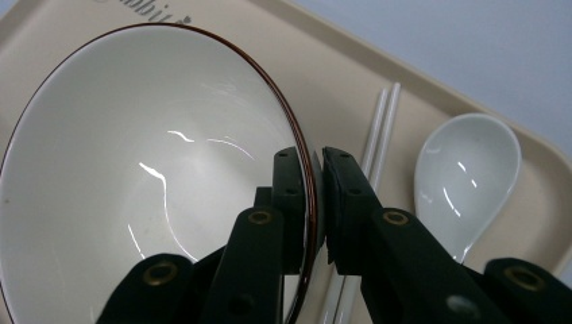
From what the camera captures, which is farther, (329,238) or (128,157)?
(128,157)

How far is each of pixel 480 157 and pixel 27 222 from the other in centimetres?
21.8

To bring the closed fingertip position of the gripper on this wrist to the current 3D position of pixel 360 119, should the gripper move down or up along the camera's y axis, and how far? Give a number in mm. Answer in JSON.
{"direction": "up", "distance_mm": 31}

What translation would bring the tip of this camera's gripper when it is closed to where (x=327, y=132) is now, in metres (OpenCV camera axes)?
(0.015, -0.023, 0.055)

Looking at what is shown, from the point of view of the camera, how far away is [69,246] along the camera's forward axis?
0.153 metres

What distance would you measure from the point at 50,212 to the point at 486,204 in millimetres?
215

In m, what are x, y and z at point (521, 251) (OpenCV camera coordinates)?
(0.112, 0.042, 0.137)

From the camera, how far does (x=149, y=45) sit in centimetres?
11.6

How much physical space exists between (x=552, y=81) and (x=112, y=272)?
0.256 meters

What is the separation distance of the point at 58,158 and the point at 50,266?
0.054m

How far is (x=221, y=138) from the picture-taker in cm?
16.2

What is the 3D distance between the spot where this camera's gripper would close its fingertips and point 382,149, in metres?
0.065

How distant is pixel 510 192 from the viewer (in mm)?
132

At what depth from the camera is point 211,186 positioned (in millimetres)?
168

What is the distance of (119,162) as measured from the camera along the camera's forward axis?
16.6 cm

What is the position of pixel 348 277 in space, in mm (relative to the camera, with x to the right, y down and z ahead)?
(32, 58, 148)

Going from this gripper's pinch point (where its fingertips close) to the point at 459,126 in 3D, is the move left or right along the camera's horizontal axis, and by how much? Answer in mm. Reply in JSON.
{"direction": "right", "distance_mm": 72}

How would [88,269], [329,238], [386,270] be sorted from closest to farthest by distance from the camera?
1. [386,270]
2. [329,238]
3. [88,269]

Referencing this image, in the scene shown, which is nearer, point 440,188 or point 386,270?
point 386,270

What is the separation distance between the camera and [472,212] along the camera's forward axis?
0.445 ft

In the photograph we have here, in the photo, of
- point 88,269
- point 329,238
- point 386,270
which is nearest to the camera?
point 386,270

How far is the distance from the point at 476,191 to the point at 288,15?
5.76 inches

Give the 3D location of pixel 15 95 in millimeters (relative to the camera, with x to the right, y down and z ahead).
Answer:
(-204, -50, 220)

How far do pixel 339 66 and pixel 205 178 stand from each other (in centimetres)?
10.3

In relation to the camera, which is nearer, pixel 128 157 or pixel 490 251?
pixel 490 251

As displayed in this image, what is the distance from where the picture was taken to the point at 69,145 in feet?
0.497

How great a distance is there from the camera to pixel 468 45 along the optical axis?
0.167 metres
